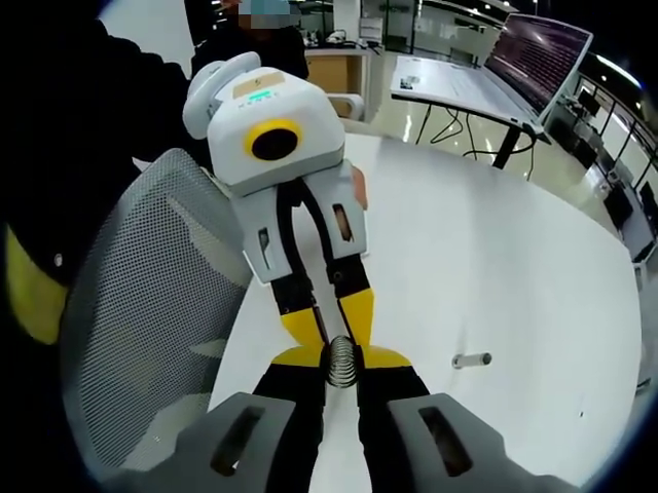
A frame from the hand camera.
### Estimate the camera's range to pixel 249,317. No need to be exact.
Around 23 centimetres

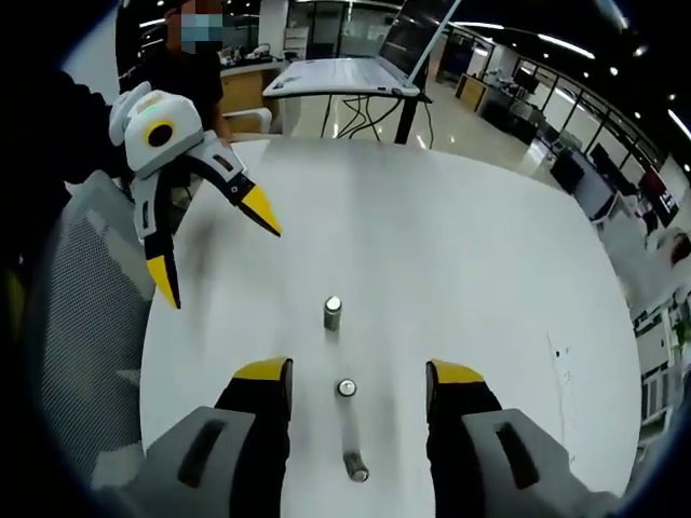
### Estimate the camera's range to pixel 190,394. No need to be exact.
Around 16 centimetres

